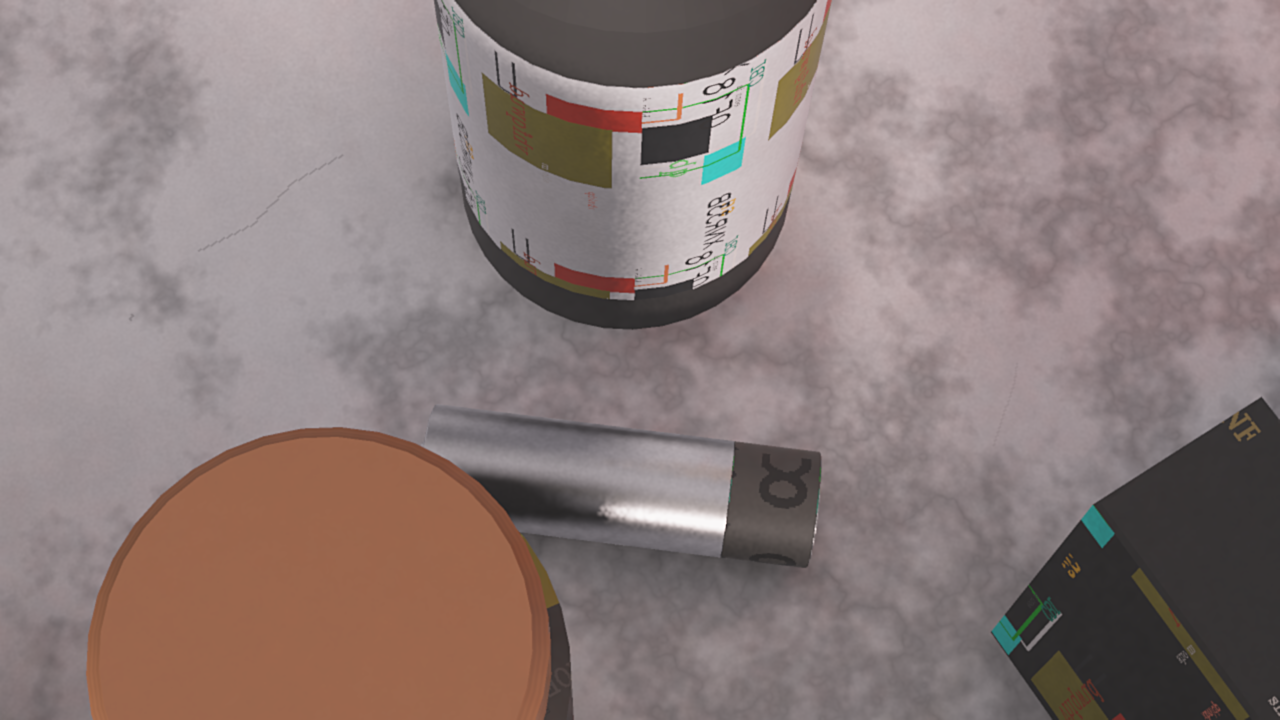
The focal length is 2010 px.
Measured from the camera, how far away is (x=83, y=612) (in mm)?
361

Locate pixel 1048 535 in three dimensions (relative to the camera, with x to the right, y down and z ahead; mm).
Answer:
(75, 32, 370)

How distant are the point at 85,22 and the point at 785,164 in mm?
151

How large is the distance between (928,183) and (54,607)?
183 millimetres

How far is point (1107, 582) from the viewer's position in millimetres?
299

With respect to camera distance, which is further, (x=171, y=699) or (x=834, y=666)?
(x=834, y=666)

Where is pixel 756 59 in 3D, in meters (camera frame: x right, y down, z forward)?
(0.017, -0.044, 0.296)

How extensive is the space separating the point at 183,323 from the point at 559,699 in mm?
154

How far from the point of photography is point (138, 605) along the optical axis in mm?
242

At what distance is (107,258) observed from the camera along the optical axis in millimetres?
386

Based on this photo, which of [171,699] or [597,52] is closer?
[171,699]

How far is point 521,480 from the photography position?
1.151ft

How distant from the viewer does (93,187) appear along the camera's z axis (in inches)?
15.40

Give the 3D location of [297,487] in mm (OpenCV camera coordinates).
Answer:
(-42, 16, 248)

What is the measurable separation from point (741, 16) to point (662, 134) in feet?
0.103

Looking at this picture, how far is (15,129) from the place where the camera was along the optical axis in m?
0.395

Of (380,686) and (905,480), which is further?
(905,480)

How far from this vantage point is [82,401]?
37.6 centimetres

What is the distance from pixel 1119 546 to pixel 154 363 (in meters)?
0.186

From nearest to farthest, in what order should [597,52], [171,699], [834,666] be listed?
[171,699] → [597,52] → [834,666]

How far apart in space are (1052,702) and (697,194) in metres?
0.109

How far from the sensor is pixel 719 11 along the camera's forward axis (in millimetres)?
279

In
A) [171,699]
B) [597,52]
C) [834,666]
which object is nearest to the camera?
[171,699]
